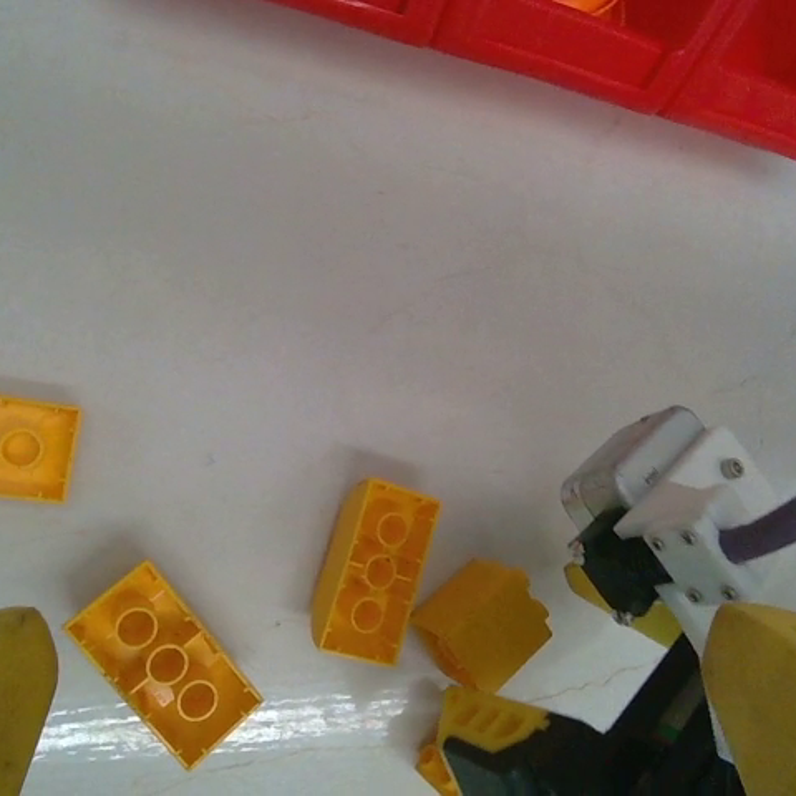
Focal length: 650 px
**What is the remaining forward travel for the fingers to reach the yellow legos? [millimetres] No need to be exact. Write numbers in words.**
one hundred twenty millimetres

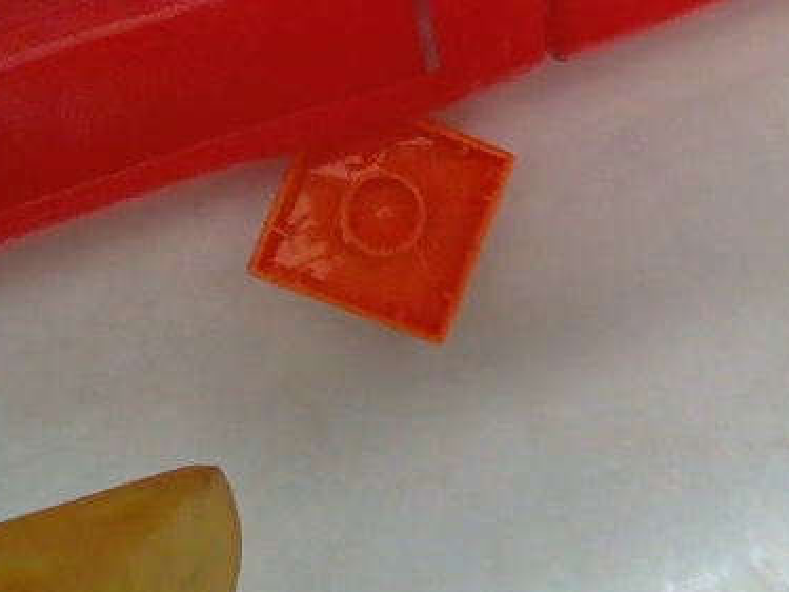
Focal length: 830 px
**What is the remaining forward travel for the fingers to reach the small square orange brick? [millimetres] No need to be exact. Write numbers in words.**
forty-five millimetres

